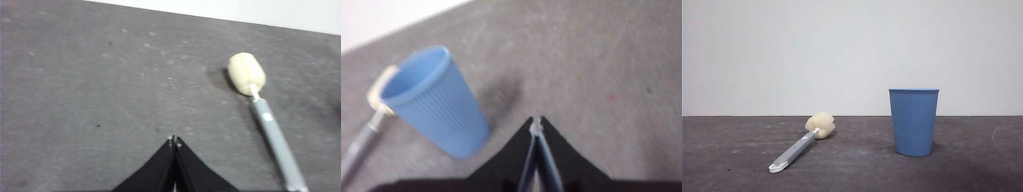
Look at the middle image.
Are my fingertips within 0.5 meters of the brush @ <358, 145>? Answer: Yes
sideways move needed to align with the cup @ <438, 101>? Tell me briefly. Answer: The left/right gap between the gripper fingers and the cup @ <438, 101> measures 0.095 meters left.
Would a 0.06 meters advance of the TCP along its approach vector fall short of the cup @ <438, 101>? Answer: Yes
